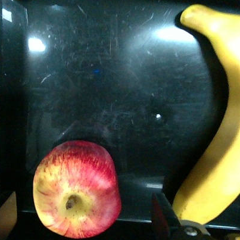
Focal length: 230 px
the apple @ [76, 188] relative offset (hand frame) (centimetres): left 0.4, then up 1.4, then back 0.3
